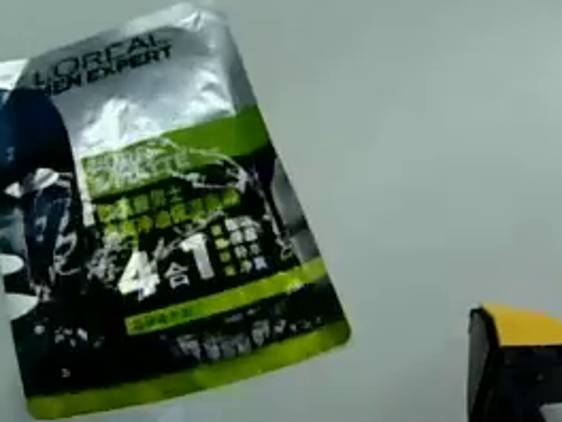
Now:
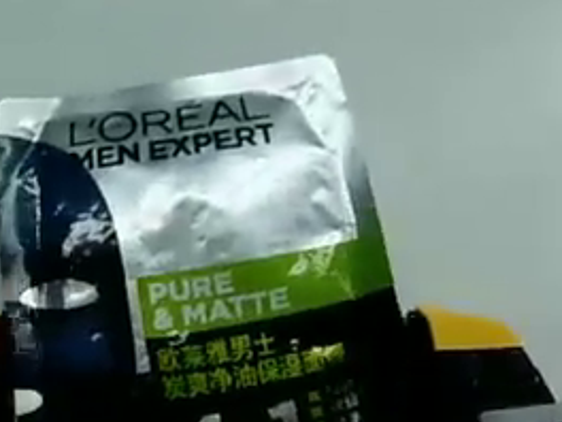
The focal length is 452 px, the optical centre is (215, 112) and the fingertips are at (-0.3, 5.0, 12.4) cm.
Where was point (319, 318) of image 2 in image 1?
[215, 170]
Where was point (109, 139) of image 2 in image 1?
[61, 75]
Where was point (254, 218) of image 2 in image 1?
[162, 108]
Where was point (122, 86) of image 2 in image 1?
[73, 42]
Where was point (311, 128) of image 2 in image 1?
[199, 44]
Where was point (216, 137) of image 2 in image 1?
[131, 60]
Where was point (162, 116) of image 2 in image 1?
[96, 54]
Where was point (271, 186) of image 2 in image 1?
[173, 85]
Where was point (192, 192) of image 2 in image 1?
[118, 98]
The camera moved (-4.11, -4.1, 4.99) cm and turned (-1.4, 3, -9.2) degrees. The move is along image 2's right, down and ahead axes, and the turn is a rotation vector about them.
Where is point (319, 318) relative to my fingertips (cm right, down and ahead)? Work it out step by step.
In image 1: (215, 170)
Lens distortion: too large to triangulate
Estimated depth ~ 11.5 cm
Right of the camera ~ 2.9 cm
Down from the camera ~ 5.7 cm
From the fingertips = (right, down, depth) - fingertips = (2.9, 5.7, 11.5) - (-0.3, 5.0, 12.4) = (3.2, 0.7, -0.9) cm
Between the fingers? maybe
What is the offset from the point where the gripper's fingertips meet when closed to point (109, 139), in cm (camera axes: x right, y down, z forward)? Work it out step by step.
In image 1: (61, 75)
Lens distortion: small
With the camera's turn undone = (61, 75) rotated by (1.4, -3, 9.2) degrees = (43, 36)
Parallax in y = 36 - 139 = -103 px
Pixels from centre = 36 - 112 = -76 px
Depth = (focal length * move down - pixels from centre * move ahead) / parallax = (452 * (-4.1) - (-76) * 4.99) / (-103) = (-1853.2 - (-379.24)) / (-103) = -1473.96 / (-103) = 14.3 cm
Right of the camera = (x - centre x) * depth / focal length = (109 - 215) * 14.3 / 452 = -3.4 cm
Down from the camera = (y - centre y) * depth / focal length = (139 - 112) * 14.3 / 452 = 0.9 cm
From the fingertips = (right, down, depth) - fingertips = (-3.4, 0.9, 14.3) - (-0.3, 5.0, 12.4) = (-3.1, -4.1, 1.9) cm
Between the fingers? no
